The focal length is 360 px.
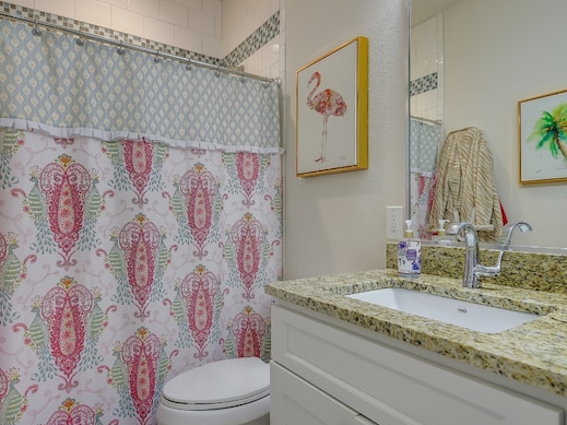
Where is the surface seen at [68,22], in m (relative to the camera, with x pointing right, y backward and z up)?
(-1.23, -2.13, 1.09)

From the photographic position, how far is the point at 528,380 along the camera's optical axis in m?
0.49

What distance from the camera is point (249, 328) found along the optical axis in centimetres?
184

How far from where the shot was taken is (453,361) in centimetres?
60

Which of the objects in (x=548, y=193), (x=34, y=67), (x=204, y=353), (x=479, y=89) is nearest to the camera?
(x=548, y=193)

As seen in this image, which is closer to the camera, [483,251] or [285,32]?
[483,251]

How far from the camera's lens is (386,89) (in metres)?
1.36

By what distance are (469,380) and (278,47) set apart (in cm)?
187

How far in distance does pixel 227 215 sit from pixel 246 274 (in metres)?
0.31

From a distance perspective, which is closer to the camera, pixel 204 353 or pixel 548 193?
pixel 548 193

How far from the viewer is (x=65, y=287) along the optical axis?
1440 millimetres

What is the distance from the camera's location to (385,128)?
1363mm

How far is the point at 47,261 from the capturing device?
4.62ft

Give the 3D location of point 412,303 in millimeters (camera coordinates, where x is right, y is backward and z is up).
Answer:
(388, -1076, -273)

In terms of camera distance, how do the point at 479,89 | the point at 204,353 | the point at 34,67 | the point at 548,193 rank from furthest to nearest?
the point at 204,353
the point at 34,67
the point at 479,89
the point at 548,193

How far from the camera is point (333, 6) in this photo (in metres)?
1.60

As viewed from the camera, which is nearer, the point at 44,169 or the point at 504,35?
the point at 504,35

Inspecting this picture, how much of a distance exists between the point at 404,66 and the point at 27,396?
1844 mm

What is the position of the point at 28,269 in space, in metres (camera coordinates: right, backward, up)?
(-0.94, -1.37, -0.21)

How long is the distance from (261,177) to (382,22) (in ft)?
2.92

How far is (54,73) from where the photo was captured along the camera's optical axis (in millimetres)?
1415

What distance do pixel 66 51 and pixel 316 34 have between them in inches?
41.2

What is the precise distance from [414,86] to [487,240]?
595 millimetres
